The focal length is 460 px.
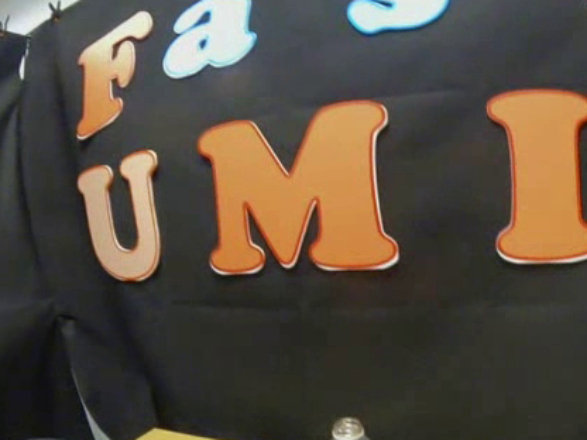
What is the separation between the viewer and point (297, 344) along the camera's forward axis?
781mm

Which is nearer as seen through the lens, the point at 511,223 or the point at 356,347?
the point at 511,223

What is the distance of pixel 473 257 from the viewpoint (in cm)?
64.6

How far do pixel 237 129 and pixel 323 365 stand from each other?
505 millimetres

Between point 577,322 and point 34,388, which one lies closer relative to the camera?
point 577,322

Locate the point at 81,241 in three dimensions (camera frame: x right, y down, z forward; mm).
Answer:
(-510, 35, 997)

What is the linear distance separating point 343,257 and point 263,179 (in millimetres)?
209

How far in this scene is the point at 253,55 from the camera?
79.8cm

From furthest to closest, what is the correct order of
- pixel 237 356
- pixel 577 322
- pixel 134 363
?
pixel 134 363, pixel 237 356, pixel 577 322

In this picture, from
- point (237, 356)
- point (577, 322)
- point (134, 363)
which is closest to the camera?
point (577, 322)

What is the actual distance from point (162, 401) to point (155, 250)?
15.49 inches

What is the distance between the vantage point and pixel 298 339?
0.779m

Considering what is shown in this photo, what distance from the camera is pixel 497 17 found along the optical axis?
620 millimetres

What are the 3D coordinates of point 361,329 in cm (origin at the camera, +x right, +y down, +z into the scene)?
(11.2, 20.6, 72.8)

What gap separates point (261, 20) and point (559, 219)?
2.172ft

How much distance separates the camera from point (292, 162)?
76.7 centimetres

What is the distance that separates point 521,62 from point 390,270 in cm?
43.6

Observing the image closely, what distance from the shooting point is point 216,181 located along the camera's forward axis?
0.831 metres

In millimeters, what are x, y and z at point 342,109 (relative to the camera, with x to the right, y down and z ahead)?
(72, -209, 729)

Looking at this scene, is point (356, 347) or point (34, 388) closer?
point (356, 347)

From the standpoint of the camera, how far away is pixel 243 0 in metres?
0.805

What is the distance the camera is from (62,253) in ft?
3.343

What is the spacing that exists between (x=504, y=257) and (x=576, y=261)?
113 mm
